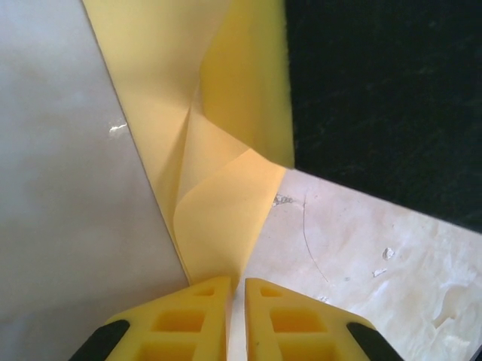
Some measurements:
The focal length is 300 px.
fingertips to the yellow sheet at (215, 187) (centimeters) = 3
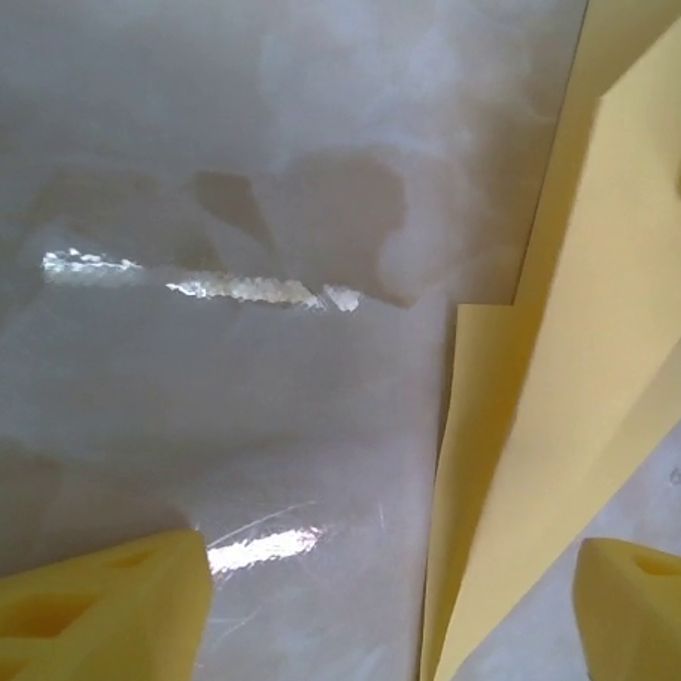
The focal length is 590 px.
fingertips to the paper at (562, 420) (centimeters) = 6
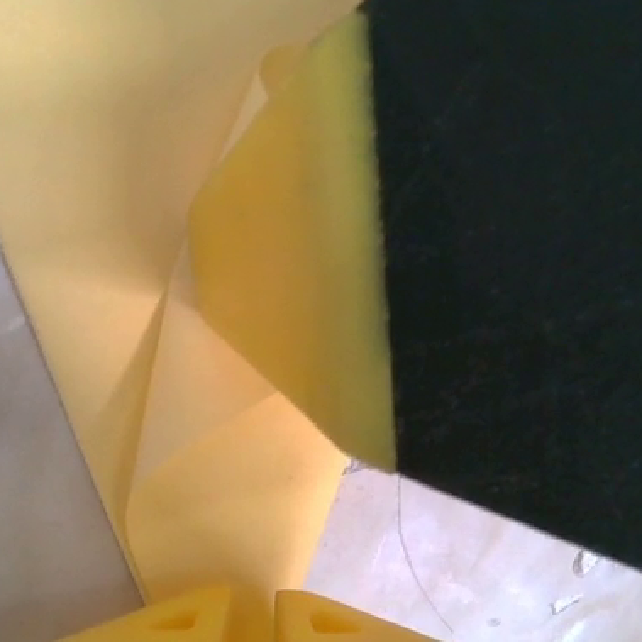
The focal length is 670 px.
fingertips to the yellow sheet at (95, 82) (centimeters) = 7
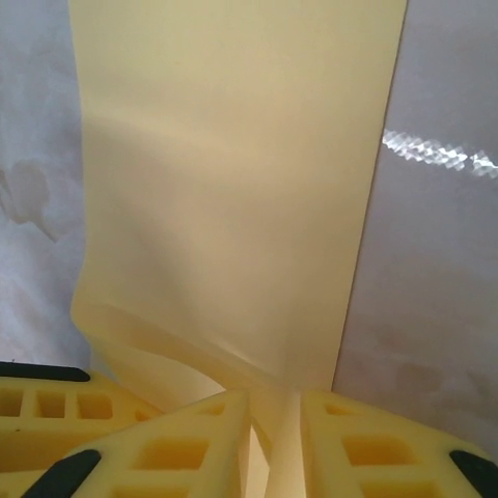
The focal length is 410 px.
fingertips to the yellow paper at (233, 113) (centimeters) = 7
